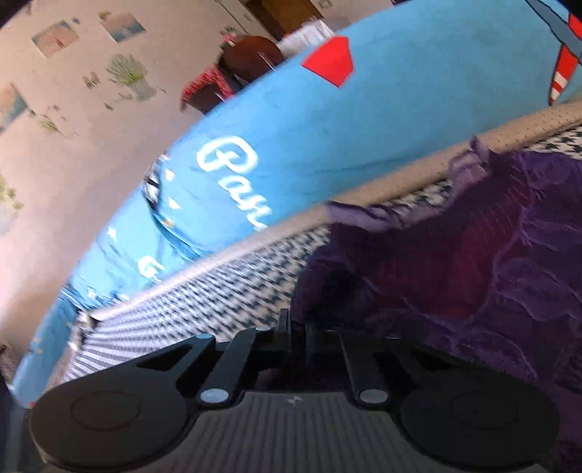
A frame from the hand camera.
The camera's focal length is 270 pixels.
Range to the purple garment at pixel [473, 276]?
Close to 12.3 centimeters.
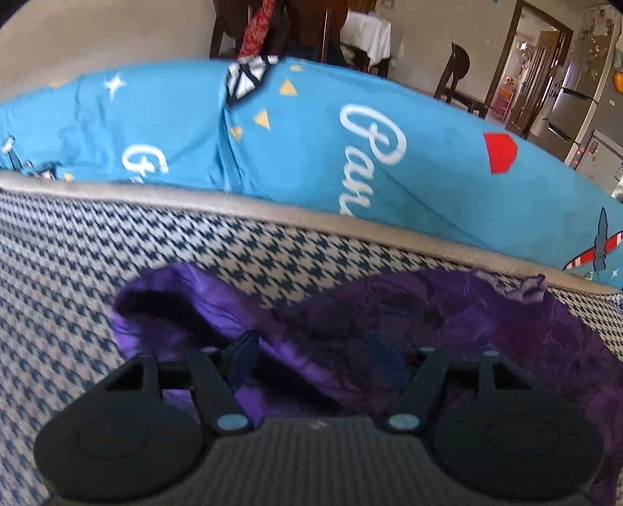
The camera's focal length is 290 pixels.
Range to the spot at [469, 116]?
Close to 30.0 centimeters.
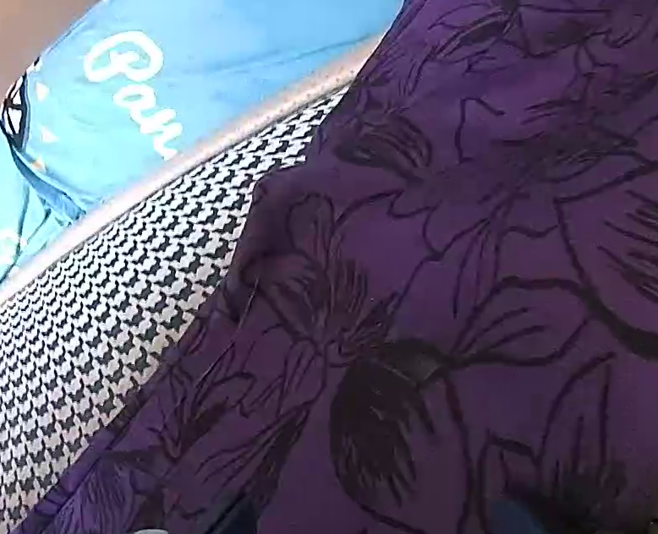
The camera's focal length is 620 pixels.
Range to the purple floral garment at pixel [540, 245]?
Close to 15.6 centimeters.
